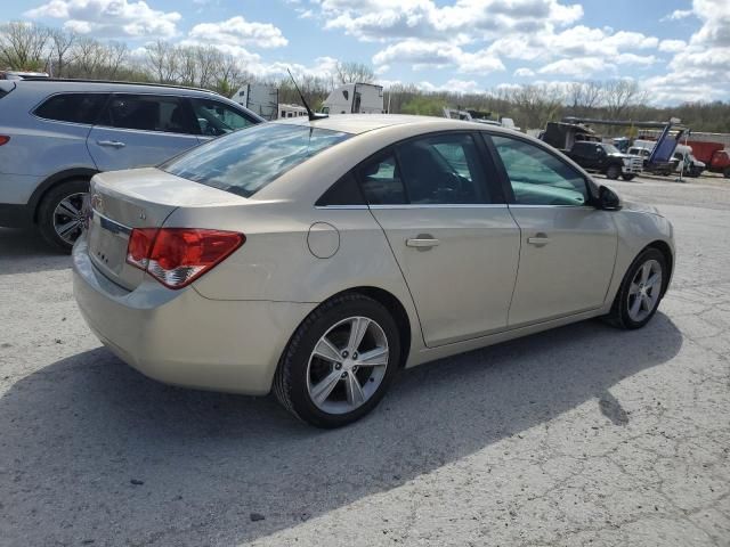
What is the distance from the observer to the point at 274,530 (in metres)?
2.47

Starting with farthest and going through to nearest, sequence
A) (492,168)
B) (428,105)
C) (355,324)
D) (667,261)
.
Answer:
(428,105)
(667,261)
(492,168)
(355,324)

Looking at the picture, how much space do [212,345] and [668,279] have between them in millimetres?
4147

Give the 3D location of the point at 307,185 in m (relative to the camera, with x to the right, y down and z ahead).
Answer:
(-0.28, -0.43, 3.07)

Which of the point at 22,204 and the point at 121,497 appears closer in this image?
the point at 121,497

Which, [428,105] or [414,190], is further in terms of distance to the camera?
[428,105]

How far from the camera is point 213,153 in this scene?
3.79m

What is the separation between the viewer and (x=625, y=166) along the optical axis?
3045cm

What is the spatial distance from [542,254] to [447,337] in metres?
0.90

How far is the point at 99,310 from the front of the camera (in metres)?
3.04

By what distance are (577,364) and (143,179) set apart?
10.1 ft

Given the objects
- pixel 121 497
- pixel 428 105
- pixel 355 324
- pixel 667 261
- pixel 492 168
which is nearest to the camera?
pixel 121 497

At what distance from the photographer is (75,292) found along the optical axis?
3.38 m

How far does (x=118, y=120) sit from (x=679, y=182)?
3239cm

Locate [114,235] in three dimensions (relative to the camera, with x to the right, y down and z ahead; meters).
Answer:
(-1.24, -0.19, 3.11)

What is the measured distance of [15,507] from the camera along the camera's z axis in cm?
250

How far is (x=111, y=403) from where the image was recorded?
3.39 metres

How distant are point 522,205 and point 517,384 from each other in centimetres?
113

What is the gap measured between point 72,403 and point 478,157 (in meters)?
2.71

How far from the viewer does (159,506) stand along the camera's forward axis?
8.41 feet

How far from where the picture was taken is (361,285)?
3113mm

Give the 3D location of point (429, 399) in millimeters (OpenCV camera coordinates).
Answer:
(379, 742, 3693)

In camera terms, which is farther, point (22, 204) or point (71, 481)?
point (22, 204)
